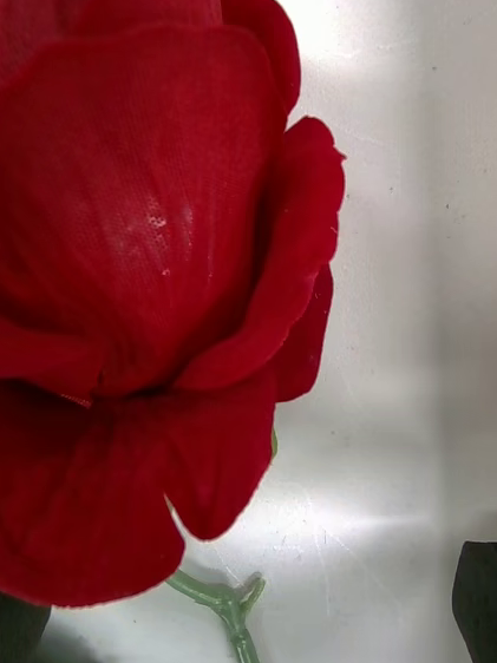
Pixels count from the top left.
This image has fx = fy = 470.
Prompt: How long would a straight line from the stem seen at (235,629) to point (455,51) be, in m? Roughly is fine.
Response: 0.15 m

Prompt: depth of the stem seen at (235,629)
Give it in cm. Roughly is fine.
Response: 13 cm

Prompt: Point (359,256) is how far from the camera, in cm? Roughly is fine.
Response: 10 cm

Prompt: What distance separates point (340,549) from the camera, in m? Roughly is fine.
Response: 0.12 m

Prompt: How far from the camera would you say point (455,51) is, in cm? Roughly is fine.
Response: 9 cm

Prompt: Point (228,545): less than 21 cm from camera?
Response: yes

